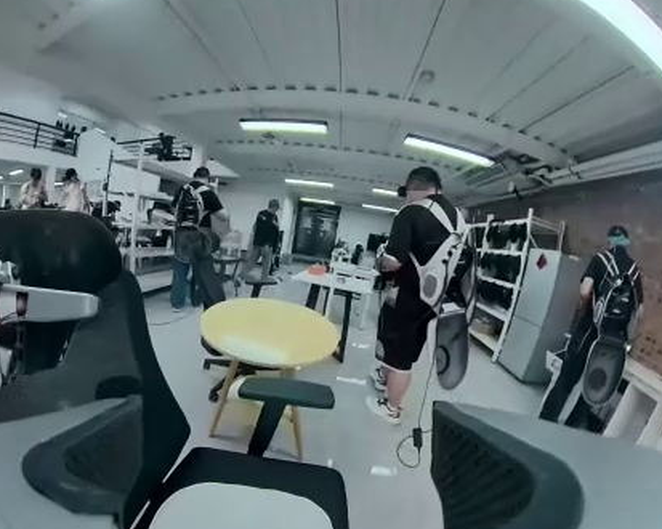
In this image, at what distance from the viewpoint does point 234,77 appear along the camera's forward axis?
235.1 cm

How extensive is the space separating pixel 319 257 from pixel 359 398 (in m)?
4.241

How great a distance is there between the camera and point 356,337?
2.914 meters

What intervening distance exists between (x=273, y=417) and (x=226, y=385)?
1.830 ft

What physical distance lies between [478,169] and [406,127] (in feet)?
5.420

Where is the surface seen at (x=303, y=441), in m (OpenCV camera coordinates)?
(-0.118, 1.018, 1.181)

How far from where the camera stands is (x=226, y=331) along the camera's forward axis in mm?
847

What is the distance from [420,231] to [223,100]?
307.2 centimetres

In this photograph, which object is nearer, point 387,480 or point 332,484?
point 332,484

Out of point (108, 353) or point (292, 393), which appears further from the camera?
point (292, 393)

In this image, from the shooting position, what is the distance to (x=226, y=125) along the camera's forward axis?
3656 mm

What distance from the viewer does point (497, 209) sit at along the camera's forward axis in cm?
439.3

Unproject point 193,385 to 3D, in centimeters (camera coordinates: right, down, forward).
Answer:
(-94.6, 85.7, 138.6)

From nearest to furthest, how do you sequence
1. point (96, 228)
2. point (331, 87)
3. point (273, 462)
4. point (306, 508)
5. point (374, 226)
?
point (96, 228)
point (306, 508)
point (273, 462)
point (331, 87)
point (374, 226)

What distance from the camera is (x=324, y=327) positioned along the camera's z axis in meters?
1.080

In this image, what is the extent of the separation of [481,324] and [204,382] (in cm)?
389.0

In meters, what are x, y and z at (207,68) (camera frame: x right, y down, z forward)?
(-1.263, -2.279, 2.112)

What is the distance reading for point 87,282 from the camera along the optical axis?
0.327 metres

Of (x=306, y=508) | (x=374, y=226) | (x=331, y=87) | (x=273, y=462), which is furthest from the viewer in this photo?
(x=374, y=226)

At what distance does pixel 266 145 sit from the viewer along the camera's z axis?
452.0 cm

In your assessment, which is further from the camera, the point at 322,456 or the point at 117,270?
the point at 322,456

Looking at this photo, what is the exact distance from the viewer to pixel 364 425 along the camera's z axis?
1.430 meters

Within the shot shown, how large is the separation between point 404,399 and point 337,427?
2.355ft
